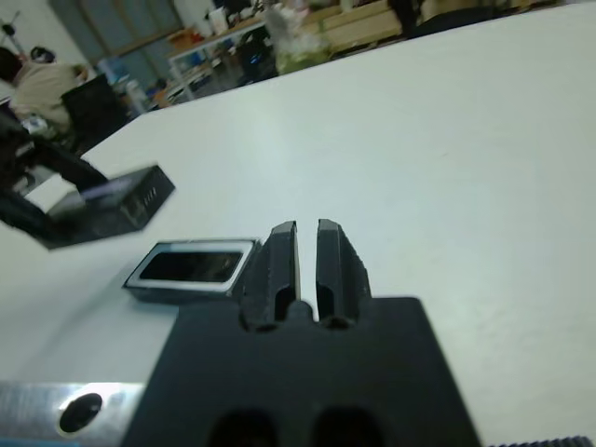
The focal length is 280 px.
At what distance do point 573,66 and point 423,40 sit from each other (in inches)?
11.24

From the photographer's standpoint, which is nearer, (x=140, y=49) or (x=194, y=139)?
(x=194, y=139)

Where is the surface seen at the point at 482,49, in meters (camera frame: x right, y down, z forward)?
(0.247, -0.267, 0.384)

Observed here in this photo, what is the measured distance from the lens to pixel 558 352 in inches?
4.65

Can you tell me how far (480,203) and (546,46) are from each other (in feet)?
1.034

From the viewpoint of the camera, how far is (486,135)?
24.2cm

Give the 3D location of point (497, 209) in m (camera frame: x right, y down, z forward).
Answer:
(0.126, -0.019, 0.183)

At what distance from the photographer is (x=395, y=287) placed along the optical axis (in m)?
0.165

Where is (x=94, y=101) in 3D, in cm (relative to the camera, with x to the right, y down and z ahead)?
(-134.0, -86.0, 171.2)

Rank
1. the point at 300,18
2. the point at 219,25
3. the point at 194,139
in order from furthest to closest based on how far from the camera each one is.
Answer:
the point at 219,25
the point at 300,18
the point at 194,139

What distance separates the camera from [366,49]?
2.314m

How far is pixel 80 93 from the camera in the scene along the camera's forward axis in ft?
5.337

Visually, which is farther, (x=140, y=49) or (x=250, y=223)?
(x=140, y=49)

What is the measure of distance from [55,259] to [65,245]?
0.156 meters

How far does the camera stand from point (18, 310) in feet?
0.917

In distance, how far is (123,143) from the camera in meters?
0.661

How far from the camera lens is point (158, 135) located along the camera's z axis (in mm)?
607

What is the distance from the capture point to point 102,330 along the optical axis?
218 millimetres

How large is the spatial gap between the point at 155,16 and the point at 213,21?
1.549 m

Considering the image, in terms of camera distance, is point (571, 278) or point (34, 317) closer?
point (571, 278)

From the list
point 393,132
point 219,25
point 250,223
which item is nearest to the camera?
point 250,223

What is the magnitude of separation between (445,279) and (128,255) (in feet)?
0.978

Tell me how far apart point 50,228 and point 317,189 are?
0.224 metres
